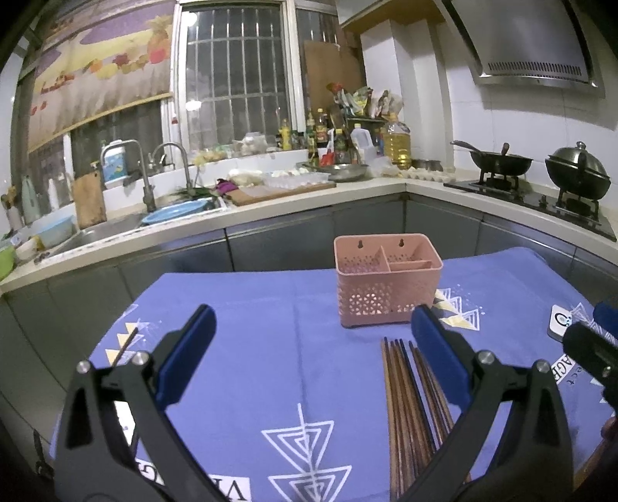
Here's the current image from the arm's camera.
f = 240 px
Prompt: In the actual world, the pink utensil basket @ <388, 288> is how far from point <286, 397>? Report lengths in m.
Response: Straight line: 0.205 metres.

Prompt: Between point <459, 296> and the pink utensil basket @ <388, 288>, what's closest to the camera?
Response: It's the pink utensil basket @ <388, 288>.

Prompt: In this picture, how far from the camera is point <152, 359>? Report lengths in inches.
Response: Depth: 2.6 inches.

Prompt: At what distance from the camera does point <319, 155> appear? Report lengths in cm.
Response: Roughly 125.4 centimetres.

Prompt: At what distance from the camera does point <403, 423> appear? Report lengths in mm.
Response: 201 millimetres, roughly.

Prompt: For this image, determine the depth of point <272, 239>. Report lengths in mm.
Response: I'd say 763 millimetres.

